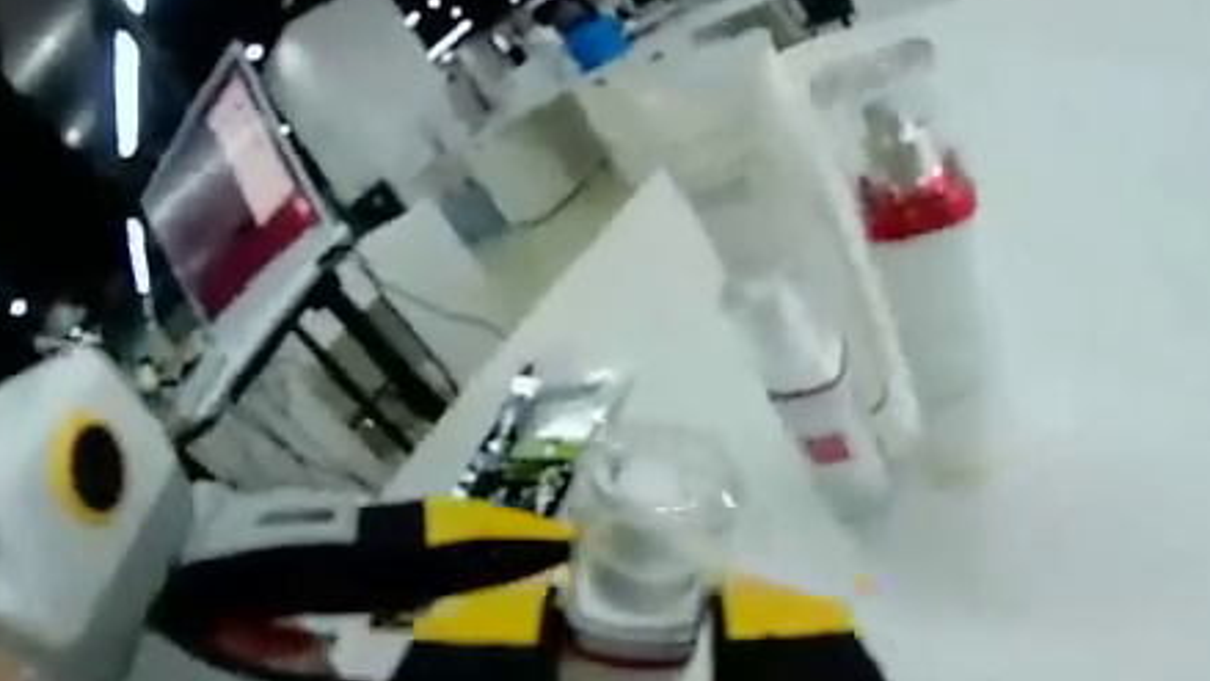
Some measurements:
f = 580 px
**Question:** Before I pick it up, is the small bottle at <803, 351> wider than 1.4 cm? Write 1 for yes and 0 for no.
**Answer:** 1

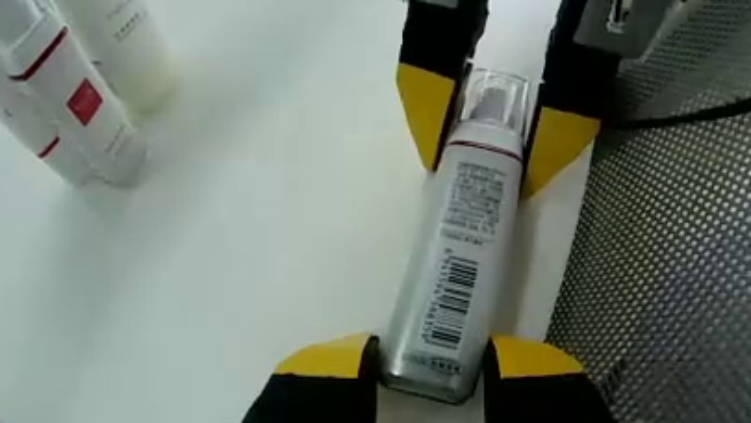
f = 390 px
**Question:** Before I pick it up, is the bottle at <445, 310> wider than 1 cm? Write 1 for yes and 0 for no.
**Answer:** 1

